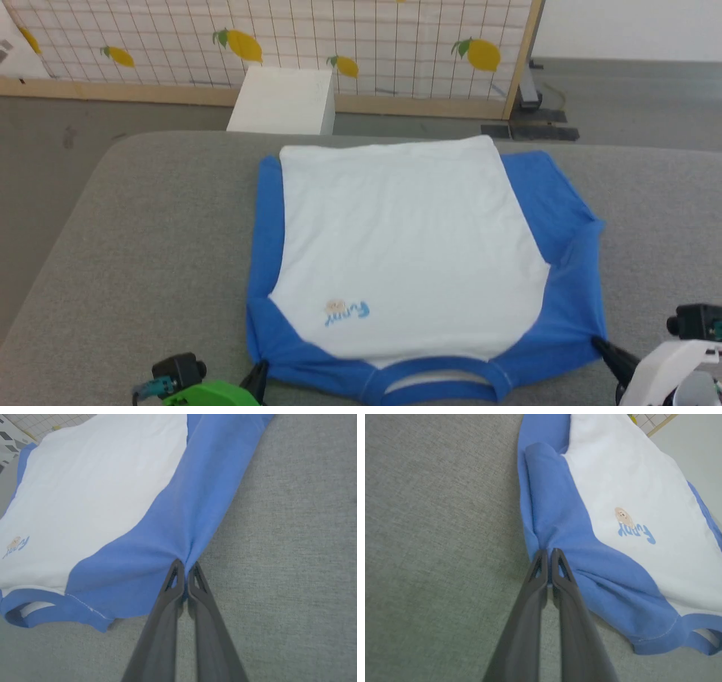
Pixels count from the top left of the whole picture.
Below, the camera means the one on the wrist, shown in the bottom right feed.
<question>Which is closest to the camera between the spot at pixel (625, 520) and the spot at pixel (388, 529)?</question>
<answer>The spot at pixel (388, 529)</answer>
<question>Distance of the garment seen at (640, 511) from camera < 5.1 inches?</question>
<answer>No</answer>
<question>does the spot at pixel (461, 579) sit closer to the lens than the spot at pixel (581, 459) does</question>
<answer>Yes</answer>
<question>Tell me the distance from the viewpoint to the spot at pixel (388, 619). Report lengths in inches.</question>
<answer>3.7 inches</answer>
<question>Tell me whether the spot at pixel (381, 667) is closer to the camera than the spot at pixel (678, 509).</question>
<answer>Yes</answer>
